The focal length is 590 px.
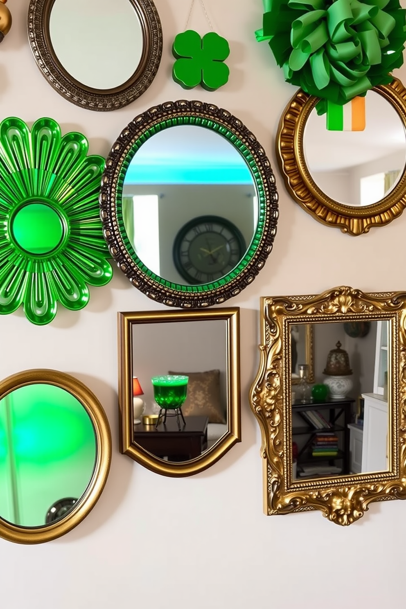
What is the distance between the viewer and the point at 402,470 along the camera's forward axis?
4.62 ft

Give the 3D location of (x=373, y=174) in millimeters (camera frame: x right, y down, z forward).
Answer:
(395, -301, 1362)

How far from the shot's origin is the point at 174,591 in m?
1.27

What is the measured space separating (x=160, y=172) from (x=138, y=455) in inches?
22.8

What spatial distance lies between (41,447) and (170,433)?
0.26 meters

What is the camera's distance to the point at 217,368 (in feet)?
4.15

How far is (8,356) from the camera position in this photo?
1147 mm

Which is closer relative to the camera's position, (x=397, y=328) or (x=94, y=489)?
(x=94, y=489)

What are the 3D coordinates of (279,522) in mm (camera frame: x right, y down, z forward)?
(174, 496, 1341)

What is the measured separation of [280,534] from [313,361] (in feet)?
1.32

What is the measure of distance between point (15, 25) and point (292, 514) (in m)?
1.18

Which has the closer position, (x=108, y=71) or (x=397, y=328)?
(x=108, y=71)

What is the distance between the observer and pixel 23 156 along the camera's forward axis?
1.12 m

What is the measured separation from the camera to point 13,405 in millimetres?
1128

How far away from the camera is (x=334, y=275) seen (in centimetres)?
137

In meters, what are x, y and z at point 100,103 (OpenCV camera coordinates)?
(-0.20, -0.39, 1.16)

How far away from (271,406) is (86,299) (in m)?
0.46

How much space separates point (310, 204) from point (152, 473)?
26.7 inches

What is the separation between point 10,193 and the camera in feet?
3.65

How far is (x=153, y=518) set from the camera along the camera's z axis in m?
1.25
